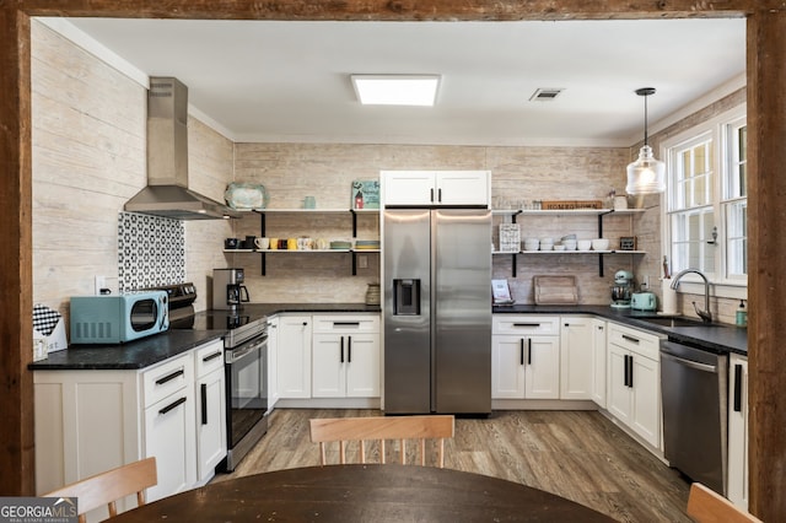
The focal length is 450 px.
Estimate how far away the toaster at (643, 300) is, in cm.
395.9
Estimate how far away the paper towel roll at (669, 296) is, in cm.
370.1
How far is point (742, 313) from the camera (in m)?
2.982
